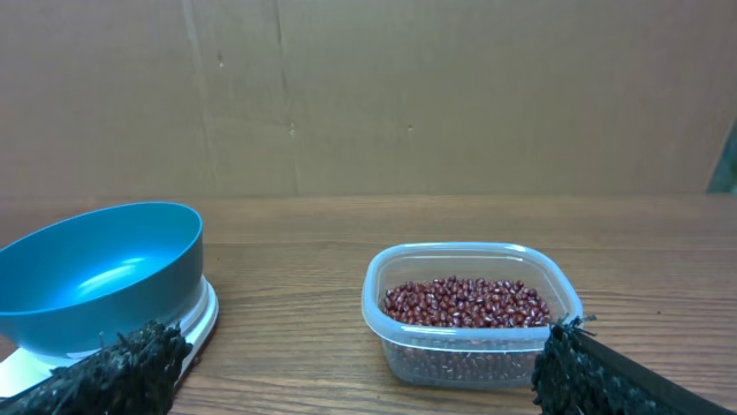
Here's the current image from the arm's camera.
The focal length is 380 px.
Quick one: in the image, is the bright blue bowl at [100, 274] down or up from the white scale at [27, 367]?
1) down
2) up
2
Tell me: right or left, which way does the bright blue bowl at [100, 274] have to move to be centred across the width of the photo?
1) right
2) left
1
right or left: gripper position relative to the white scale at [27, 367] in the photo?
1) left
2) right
2
